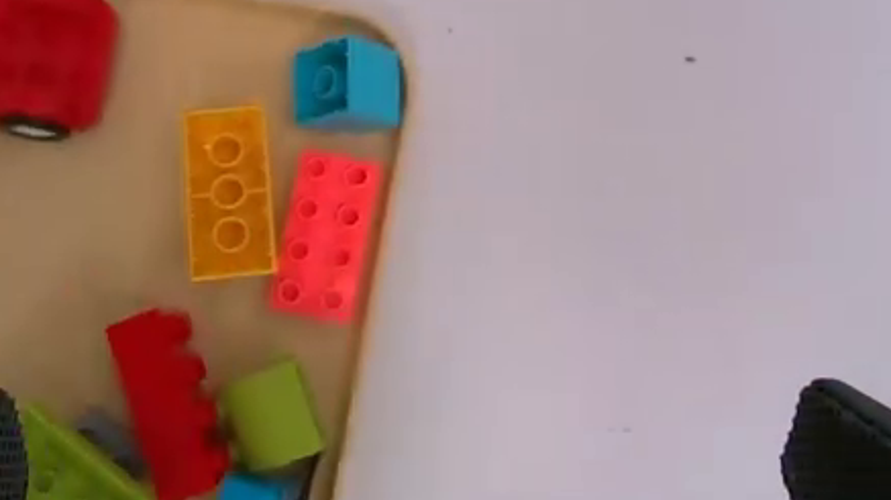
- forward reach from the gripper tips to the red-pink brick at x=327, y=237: 0.191 meters
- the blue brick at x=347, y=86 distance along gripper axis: 0.212 meters
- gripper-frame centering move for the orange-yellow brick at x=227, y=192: 0.068 meters to the left, 0.078 meters down
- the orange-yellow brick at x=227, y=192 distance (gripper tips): 0.217 meters
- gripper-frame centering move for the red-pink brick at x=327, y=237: 0.031 meters to the left, 0.097 meters down
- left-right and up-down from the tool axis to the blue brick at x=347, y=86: 0.022 meters to the left, 0.043 meters down
